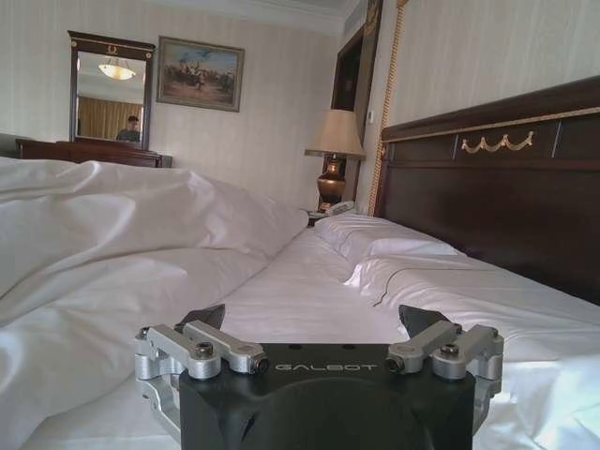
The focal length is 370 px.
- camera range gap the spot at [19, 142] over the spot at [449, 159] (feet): 5
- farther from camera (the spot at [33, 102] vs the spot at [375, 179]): spot at [33, 102]
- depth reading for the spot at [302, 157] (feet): 13
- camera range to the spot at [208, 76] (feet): 12
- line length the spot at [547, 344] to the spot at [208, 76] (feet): 12
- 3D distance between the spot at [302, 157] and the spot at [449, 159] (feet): 8
